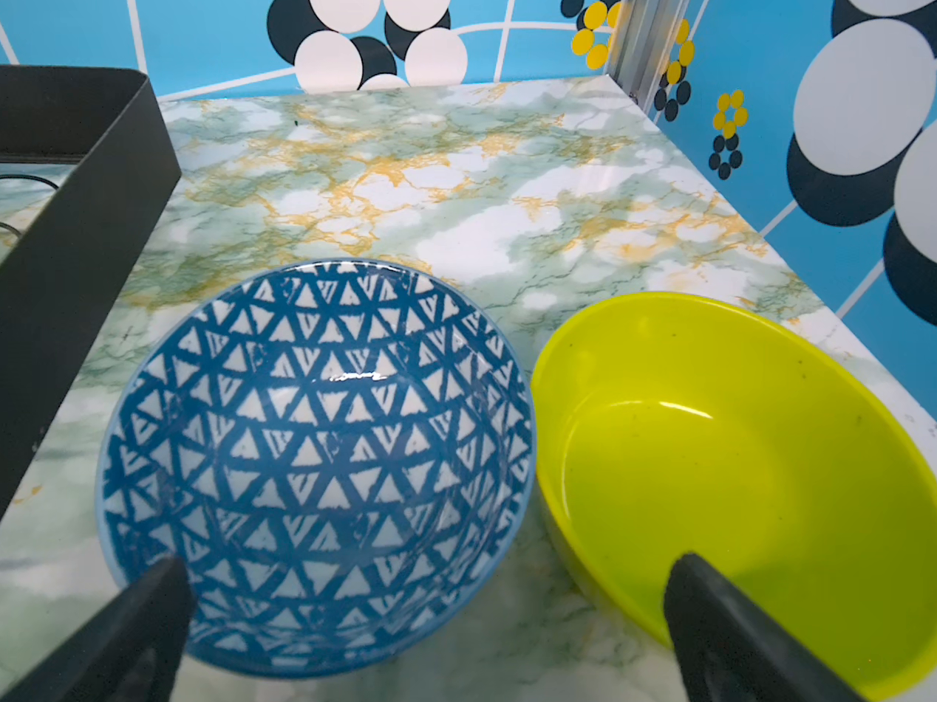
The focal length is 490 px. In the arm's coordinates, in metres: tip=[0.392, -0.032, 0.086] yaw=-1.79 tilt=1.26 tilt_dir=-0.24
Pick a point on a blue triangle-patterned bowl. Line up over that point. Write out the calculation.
Blue triangle-patterned bowl: at (320, 445)
Where the gripper would land: (404, 675)
Offset right in the image ≈ -0.033 m
Offset up in the image ≈ 0.064 m
Image right, in the arm's axes = (cos(yaw), sin(yaw)) = (cos(-1.79), sin(-1.79)) = (-0.217, -0.976)
Image up, in the arm's axes = (-sin(yaw), cos(yaw)) = (0.976, -0.217)
Move = offset right × image right + offset up × image up = -0.033 × (-0.217, -0.976) + 0.064 × (0.976, -0.217) = (0.070, 0.018) m
Target = tip + move = (0.392, -0.032) + (0.070, 0.018) = (0.462, -0.014) m
Length of the move = √(0.070² + 0.018²) = 0.072 m
Lined up to begin with (within 0.02 m)? 0.072 ≥ 0.02, so no
